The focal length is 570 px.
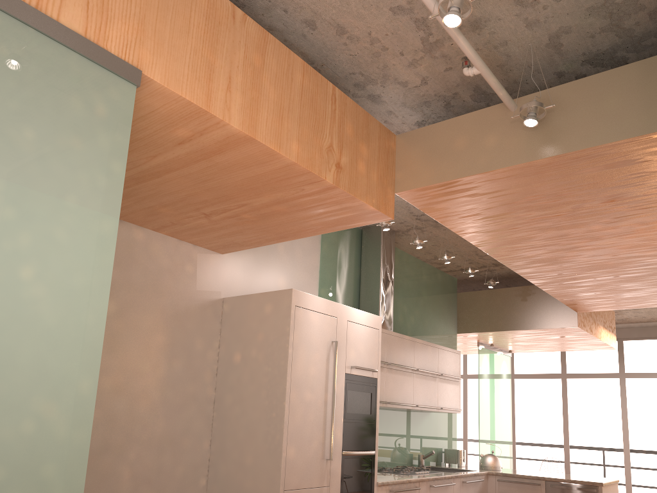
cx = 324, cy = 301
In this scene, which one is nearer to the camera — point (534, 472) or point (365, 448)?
point (365, 448)

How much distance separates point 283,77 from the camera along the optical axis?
280 cm

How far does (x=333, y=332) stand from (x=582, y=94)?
2310 millimetres

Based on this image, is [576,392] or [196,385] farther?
[576,392]

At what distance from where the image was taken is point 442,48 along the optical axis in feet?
10.2

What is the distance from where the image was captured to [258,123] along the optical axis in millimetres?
2623

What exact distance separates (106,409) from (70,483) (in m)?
1.91

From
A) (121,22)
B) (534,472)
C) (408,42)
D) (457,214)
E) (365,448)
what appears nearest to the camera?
(121,22)

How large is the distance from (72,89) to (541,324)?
635 cm

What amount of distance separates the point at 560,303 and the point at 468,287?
5.36ft

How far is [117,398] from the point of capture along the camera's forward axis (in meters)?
3.66

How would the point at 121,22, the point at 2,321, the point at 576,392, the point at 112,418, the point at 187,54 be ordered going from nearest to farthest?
the point at 2,321 < the point at 121,22 < the point at 187,54 < the point at 112,418 < the point at 576,392

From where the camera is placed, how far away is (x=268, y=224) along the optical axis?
374cm

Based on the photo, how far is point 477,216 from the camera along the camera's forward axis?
3888 mm

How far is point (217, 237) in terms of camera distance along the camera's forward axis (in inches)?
160

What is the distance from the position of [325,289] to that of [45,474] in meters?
3.92

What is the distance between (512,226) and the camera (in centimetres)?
405

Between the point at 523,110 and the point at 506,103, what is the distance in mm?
114

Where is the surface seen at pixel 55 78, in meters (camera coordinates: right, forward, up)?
(-0.88, 1.86, 0.73)

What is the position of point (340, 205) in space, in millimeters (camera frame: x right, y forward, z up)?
(95, 3351, 567)

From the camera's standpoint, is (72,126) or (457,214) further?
(457,214)

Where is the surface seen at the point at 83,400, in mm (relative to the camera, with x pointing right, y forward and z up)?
(-781, 1838, -320)

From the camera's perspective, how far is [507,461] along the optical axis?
350 inches
